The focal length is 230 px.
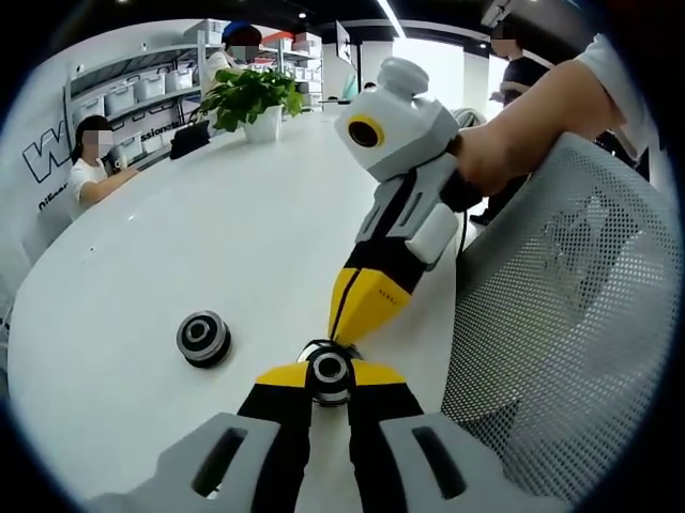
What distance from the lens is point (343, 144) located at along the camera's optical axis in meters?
0.584

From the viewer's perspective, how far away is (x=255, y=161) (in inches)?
19.36

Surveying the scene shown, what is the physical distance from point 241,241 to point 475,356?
0.262 m

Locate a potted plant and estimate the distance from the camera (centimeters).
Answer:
(248,97), 52.7 centimeters

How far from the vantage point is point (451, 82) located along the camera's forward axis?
2989 millimetres

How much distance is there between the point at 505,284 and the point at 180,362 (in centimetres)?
27.8

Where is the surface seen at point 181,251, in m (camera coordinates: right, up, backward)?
(-0.200, 0.012, -0.235)

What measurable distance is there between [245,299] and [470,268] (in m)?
0.223

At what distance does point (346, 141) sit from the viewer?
151 millimetres

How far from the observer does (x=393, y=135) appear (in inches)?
4.91

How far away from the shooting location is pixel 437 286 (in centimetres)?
19.3

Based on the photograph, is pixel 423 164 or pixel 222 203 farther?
pixel 222 203

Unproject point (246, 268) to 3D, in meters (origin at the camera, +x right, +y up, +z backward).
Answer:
(-0.092, -0.007, -0.210)

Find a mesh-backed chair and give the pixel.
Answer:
[578, 309]

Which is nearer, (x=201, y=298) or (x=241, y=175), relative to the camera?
(x=201, y=298)

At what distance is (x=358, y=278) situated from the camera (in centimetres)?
13.2

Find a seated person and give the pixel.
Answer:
(91, 172)

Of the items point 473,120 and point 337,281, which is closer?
point 337,281

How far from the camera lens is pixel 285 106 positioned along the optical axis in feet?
2.094

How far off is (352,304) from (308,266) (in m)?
0.097
